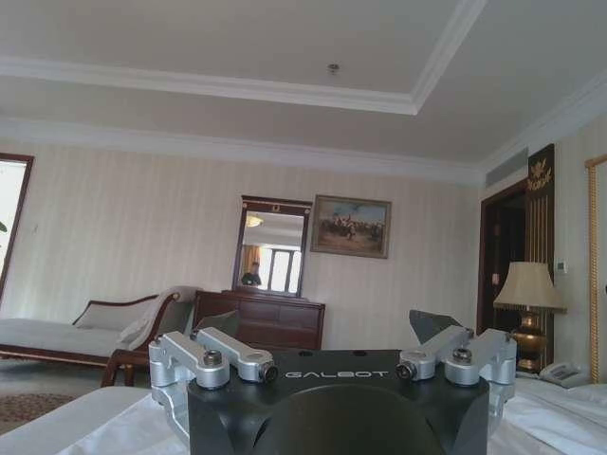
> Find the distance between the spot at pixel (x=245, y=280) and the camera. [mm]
About 3817 millimeters
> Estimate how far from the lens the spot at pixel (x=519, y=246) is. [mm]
About 3620 millimeters
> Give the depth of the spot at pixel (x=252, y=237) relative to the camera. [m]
About 3.889 meters
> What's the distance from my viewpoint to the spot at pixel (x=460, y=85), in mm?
About 2643 millimeters
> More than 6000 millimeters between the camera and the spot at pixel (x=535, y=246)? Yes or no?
No
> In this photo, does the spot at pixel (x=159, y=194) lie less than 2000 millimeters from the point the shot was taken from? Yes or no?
No
